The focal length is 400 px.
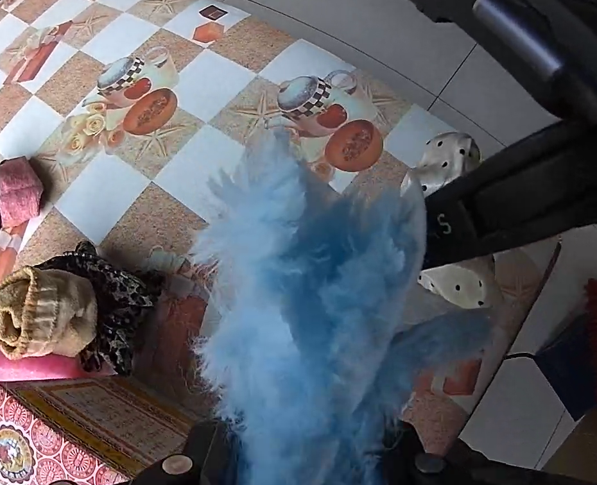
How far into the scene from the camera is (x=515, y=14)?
64 mm

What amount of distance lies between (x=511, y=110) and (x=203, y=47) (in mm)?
1041

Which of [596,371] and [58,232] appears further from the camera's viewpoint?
[596,371]

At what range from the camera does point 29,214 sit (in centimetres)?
26.6

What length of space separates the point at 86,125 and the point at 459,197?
332mm

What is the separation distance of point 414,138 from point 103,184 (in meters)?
0.26

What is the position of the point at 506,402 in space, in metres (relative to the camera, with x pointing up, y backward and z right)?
(-0.374, -0.800, 0.506)

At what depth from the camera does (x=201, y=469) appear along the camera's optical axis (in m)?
0.07

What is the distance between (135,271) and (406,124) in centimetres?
24.7

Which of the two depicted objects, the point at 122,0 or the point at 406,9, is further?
the point at 406,9

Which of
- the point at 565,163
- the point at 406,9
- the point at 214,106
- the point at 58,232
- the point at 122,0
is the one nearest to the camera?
the point at 565,163

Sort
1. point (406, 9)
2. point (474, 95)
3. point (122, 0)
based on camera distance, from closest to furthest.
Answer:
point (122, 0)
point (474, 95)
point (406, 9)

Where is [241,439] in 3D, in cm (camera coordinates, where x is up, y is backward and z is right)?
(-4.3, -7.9, -1.3)

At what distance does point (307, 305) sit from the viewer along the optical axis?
0.08 meters

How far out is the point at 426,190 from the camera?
162mm

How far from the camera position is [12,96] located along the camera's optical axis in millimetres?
318

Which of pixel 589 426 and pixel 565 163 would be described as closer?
pixel 565 163

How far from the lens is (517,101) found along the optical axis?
1.05 meters

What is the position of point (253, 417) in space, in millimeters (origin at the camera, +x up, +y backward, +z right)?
(-37, -78, -10)

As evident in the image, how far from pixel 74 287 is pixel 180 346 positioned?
0.283 feet

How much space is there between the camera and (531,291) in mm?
275

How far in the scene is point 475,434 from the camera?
0.78 meters

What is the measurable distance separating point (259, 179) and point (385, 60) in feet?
3.71
